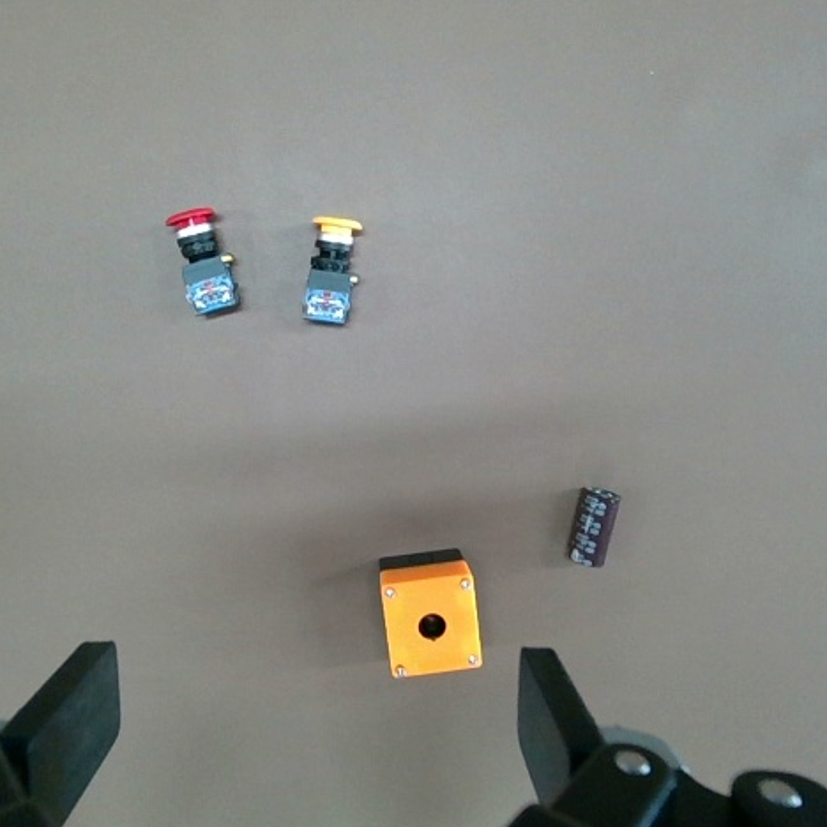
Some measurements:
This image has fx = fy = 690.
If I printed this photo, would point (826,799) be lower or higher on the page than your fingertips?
Point (826,799) is lower in the photo.
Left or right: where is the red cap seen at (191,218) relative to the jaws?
Left, as far as I can tell.
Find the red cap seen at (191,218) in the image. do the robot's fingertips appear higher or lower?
In the image, the robot's fingertips appear lower than the red cap seen at (191,218).
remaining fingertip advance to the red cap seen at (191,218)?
378 millimetres ahead.
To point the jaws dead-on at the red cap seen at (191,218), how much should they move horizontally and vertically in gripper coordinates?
It's 121 millimetres to the left and 168 millimetres up.
